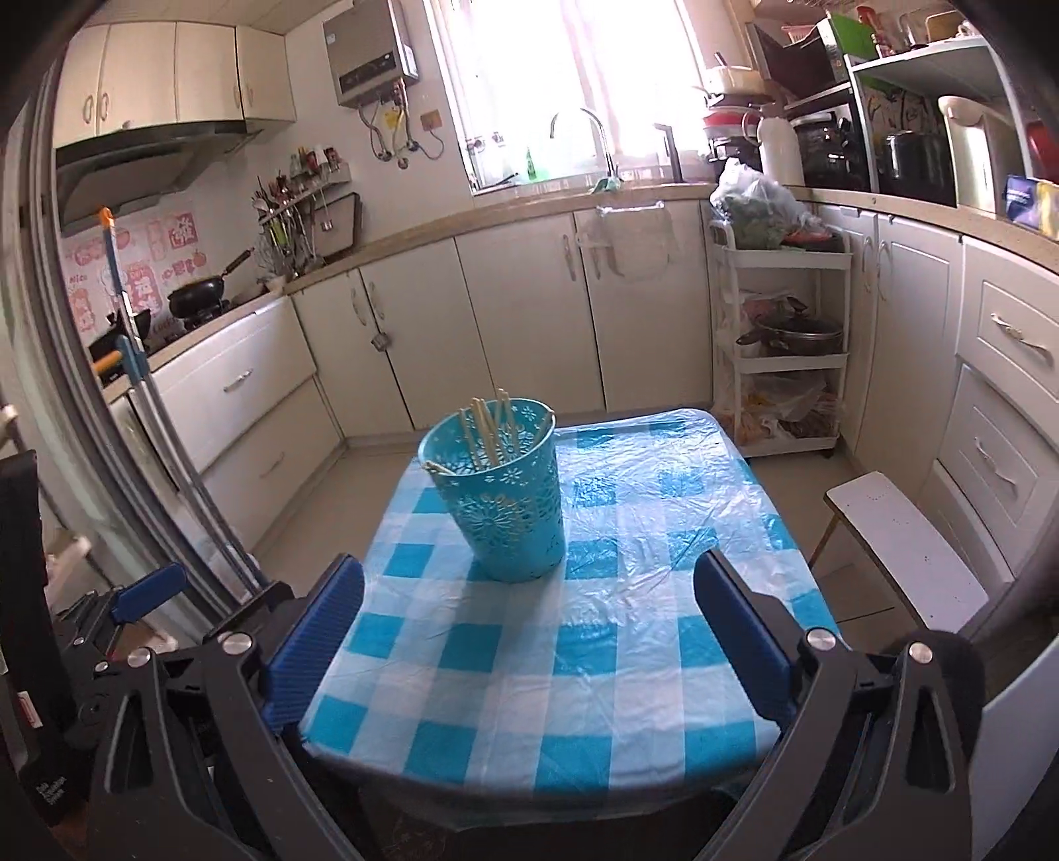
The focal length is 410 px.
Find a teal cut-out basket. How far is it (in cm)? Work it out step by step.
Position in the image: (505, 509)
Edges: (441, 497), (559, 487)
Size in pixels = √((559 − 441)² + (497 − 487)²) = 118 px
Physical size ≈ 11.0 cm
Distance from the camera = focal length × physical size / size in pixels = 410 × 11.0 / 118 = 38.2 cm
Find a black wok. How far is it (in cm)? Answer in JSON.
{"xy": [204, 294], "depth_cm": 109.5}
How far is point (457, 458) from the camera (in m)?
0.42
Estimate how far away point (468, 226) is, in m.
1.10
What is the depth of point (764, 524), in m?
0.39
